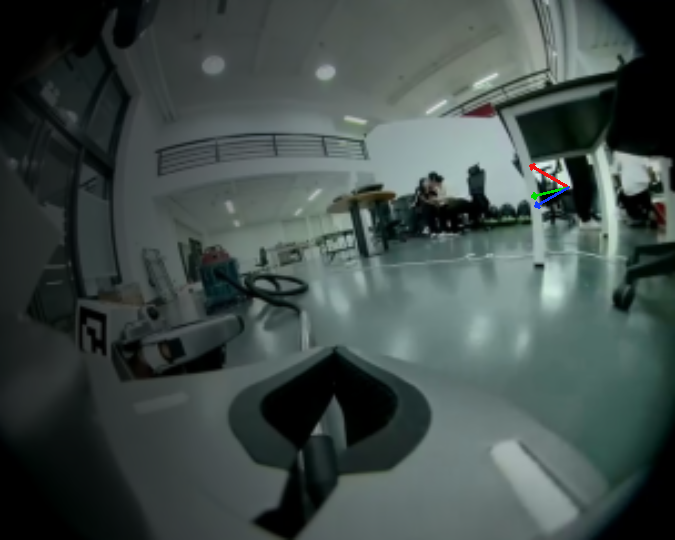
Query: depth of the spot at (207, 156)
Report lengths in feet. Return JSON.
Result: {"result_ft": 9.6}
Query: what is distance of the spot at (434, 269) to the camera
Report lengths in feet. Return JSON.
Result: {"result_ft": 2.9}
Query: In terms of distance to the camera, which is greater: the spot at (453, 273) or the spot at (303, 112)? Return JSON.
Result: {"result": "spot at (303, 112)"}
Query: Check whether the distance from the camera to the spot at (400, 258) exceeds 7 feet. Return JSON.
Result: {"result": false}
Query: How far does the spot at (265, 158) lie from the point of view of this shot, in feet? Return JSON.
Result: {"result_ft": 11.4}
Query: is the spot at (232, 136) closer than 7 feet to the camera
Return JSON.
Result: {"result": false}
